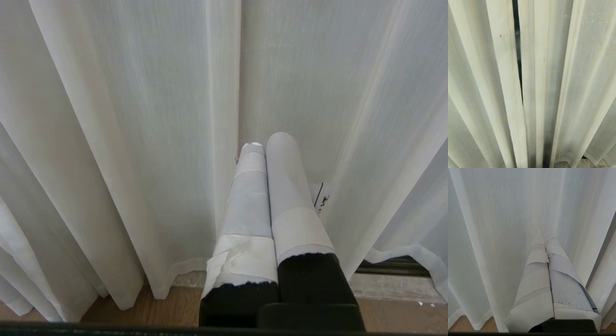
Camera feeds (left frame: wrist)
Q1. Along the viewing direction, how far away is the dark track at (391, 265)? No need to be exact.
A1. 0.87 metres

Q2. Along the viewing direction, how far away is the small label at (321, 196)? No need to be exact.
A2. 0.59 metres

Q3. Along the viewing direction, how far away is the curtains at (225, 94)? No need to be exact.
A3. 0.41 metres

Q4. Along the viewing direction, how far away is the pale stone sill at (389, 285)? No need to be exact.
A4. 0.83 metres

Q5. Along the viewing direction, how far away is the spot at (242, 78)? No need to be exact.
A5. 0.41 metres

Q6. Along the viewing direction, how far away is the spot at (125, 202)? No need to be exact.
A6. 0.57 metres

